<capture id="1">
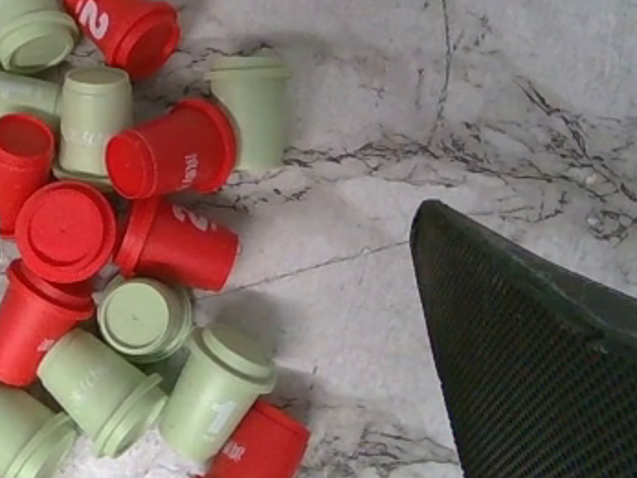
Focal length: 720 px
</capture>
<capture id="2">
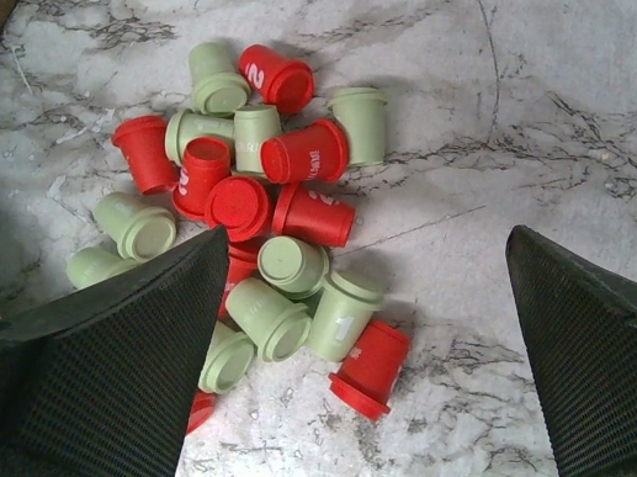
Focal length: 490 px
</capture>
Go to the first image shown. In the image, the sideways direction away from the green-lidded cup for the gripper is right.
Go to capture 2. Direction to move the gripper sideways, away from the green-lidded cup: right.
